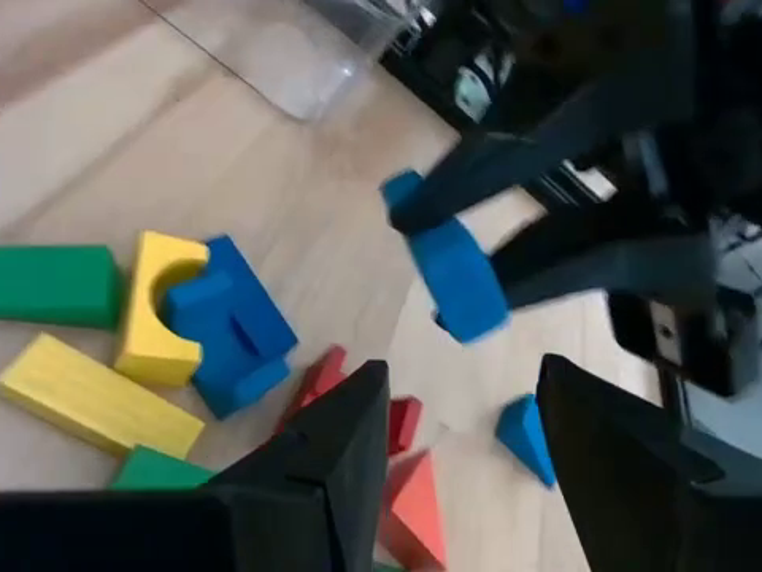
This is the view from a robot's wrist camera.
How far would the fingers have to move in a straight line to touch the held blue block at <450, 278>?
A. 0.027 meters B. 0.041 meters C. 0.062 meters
A

